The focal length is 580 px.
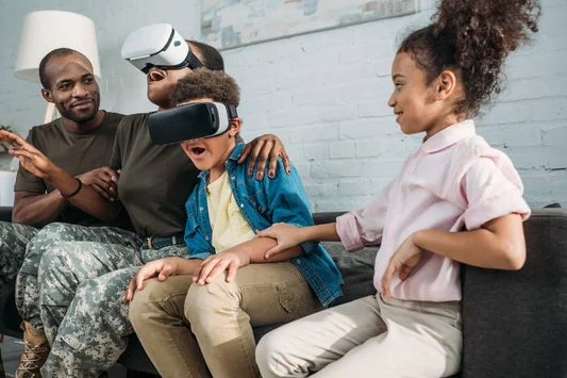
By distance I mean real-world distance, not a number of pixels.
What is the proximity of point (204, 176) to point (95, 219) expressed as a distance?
561 millimetres

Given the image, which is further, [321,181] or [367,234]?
[321,181]

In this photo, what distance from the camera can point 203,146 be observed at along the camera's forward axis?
129cm

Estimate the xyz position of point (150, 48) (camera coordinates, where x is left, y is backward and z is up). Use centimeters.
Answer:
(35, -151, 37)

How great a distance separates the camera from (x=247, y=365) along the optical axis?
41.2 inches

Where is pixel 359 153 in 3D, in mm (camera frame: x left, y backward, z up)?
(-269, -2090, 125)

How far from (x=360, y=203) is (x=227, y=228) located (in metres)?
0.90

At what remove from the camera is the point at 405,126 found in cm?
103

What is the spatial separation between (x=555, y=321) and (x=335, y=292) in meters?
0.46

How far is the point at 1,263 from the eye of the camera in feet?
5.15

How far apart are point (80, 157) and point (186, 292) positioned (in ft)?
2.87

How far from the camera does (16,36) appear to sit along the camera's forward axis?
10.9 feet

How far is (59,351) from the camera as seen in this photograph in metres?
1.24

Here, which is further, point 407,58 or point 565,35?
point 565,35

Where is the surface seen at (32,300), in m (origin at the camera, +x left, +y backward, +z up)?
(0.61, -1.41, -0.27)

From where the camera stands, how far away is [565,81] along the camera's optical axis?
1.74m

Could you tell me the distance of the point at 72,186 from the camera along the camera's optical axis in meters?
1.59

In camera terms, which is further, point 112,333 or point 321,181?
point 321,181

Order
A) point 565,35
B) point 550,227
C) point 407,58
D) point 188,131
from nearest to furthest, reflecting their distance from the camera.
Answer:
point 550,227
point 407,58
point 188,131
point 565,35

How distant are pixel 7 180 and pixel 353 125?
174 cm

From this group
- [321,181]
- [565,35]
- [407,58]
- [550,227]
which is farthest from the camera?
[321,181]

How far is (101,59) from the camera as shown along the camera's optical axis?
292 cm

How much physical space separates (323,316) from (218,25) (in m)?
1.75
